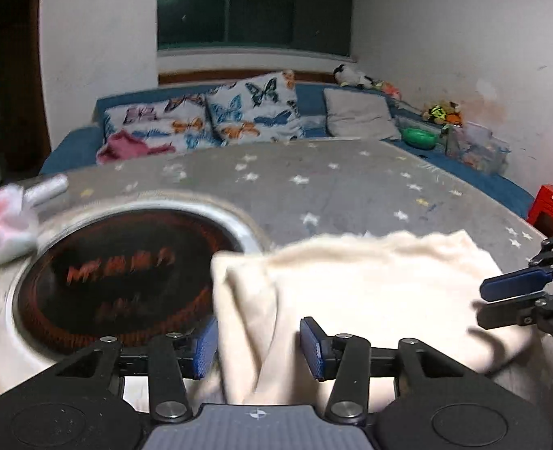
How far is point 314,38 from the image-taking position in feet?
8.821

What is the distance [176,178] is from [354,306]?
1.112 ft

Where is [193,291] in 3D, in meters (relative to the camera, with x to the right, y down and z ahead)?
(-0.068, 0.054, 0.238)

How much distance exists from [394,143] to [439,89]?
0.750m

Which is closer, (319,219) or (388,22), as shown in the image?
(319,219)

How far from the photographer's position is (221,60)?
219.1 centimetres

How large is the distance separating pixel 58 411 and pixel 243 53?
268.5 centimetres

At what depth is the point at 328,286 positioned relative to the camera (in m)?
0.214

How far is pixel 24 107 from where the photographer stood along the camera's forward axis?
6.733 feet

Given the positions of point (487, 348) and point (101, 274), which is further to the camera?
point (101, 274)

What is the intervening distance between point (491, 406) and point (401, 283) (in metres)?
0.188

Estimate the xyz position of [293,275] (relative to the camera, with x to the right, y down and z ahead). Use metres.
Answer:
(0.013, 0.037, 0.220)

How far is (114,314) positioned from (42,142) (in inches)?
79.96

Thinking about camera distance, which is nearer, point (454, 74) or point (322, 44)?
point (454, 74)

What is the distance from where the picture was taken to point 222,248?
0.960 feet

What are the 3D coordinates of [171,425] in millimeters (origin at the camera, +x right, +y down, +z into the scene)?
(-21, 40, 49)

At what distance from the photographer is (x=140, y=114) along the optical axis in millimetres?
1552

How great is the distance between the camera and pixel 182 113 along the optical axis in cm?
165.7

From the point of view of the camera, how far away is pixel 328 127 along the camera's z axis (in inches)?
85.12

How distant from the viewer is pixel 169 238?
11.92 inches

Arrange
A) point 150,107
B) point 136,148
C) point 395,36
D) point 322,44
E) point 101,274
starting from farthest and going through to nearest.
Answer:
point 322,44 → point 395,36 → point 150,107 → point 136,148 → point 101,274

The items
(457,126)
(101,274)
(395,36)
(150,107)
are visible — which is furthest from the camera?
(395,36)

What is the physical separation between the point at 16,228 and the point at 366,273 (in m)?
0.355
